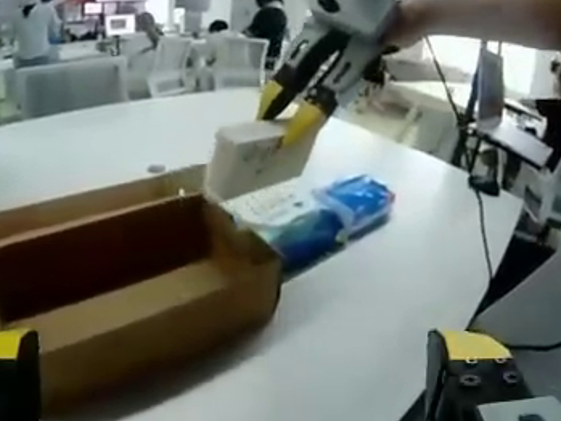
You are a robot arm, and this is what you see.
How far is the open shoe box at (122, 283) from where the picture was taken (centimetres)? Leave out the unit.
37.6
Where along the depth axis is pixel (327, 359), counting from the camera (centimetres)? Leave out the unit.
33.3
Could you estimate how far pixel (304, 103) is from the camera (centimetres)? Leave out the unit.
30.5
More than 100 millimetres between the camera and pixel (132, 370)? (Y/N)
Y
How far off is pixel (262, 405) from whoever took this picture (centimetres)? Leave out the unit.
27.8
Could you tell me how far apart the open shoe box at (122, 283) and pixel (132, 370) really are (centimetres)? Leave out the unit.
14.5
